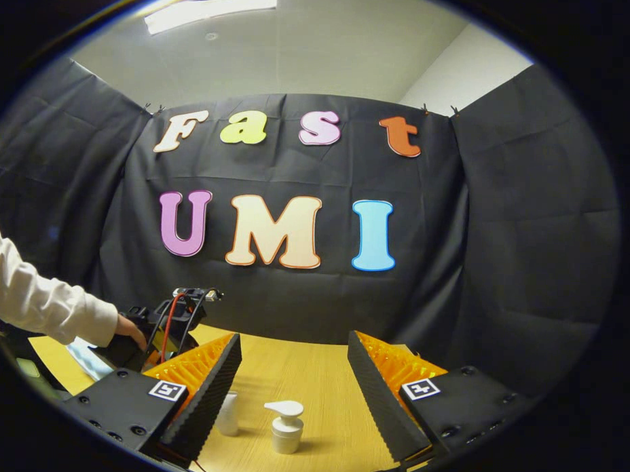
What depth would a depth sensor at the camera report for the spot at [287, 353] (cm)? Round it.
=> 68 centimeters
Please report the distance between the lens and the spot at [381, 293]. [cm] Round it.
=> 79 centimeters
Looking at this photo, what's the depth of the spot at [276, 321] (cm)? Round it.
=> 79 centimeters
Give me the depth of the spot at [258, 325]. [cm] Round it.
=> 80 centimeters
